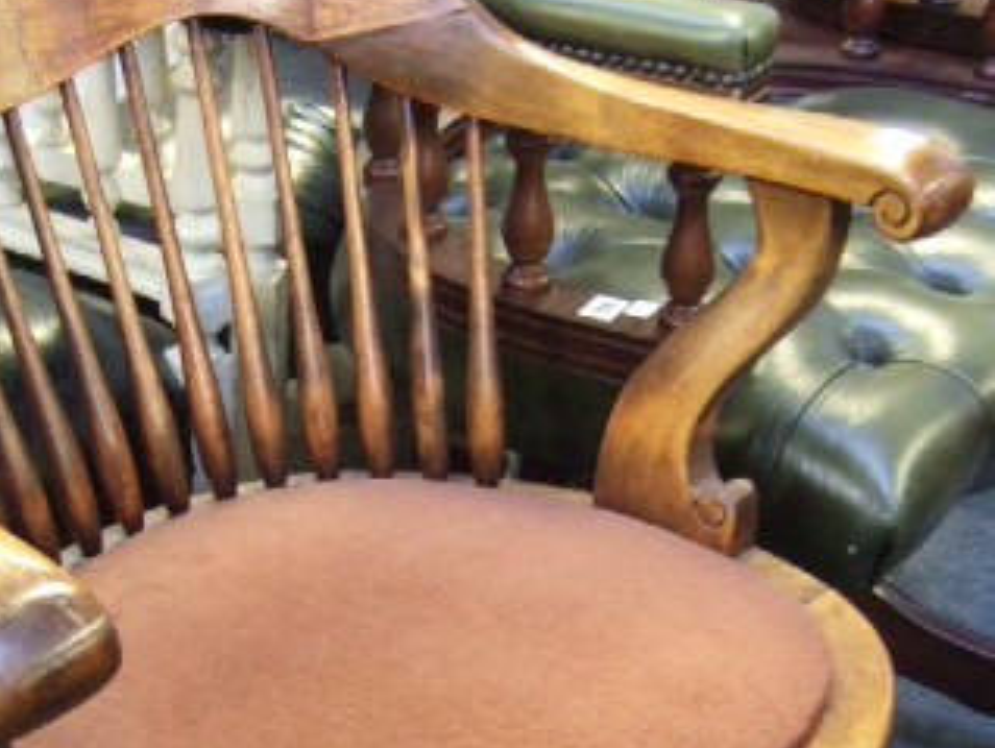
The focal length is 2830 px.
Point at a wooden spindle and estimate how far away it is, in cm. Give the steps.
Position in the image: (239, 283)
Opposite edges: (192, 23), (276, 483)
Size in the image = sqrt((276 - 192)^2 + (483 - 23)^2) = 468 px
True size: about 27.9 cm
Depth = focal length * true size / size in the image = 2830 * 27.9 / 468 = 168.7 cm
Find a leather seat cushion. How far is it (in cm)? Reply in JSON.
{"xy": [414, 724], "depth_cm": 143.2}
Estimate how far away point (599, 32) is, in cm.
179.8
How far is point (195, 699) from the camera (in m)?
1.460
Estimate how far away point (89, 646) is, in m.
1.214
